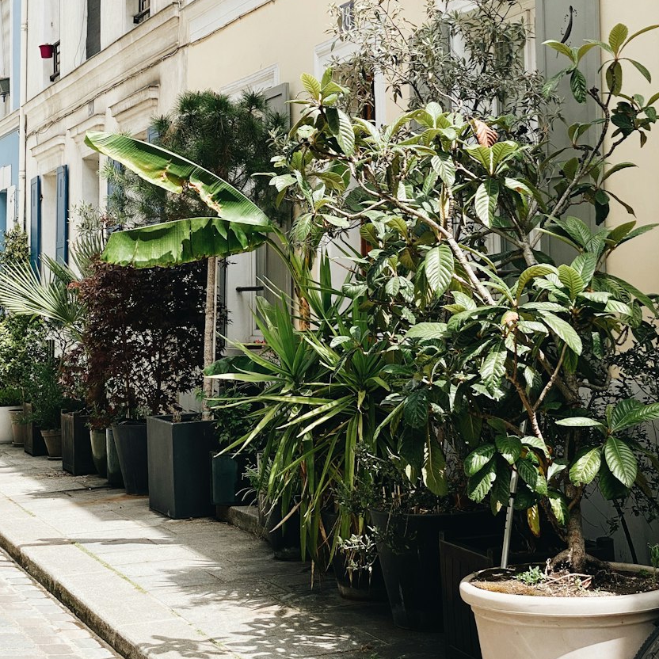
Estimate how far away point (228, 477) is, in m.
9.125
